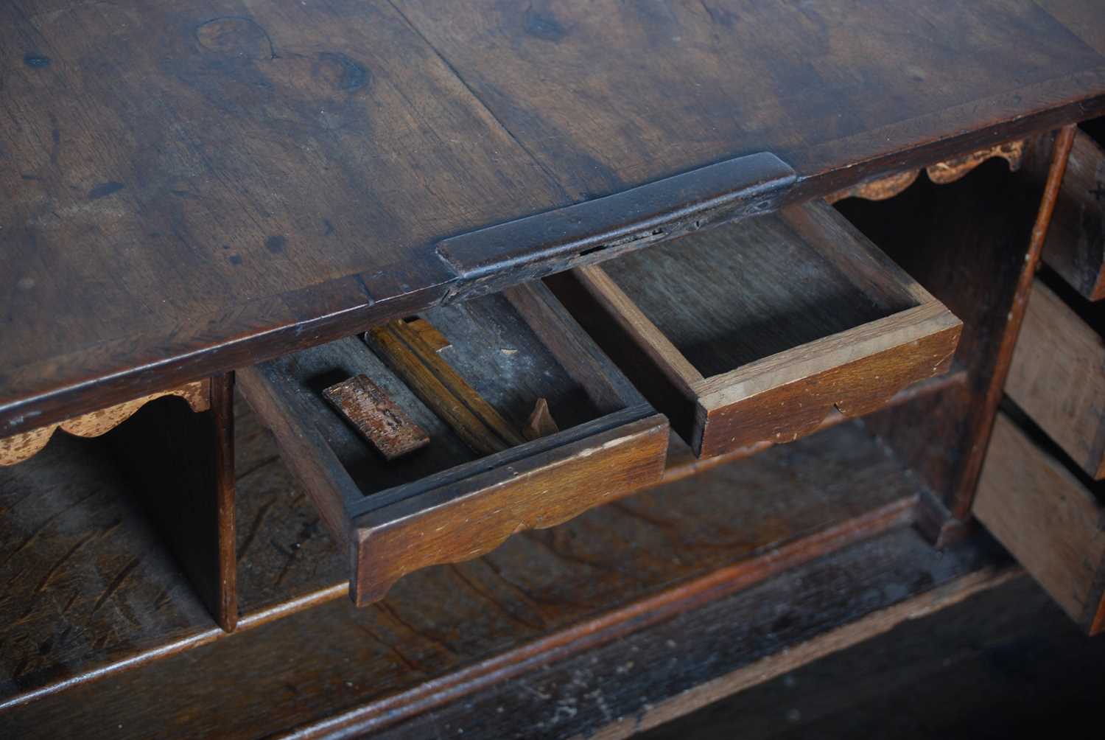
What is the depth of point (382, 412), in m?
1.395
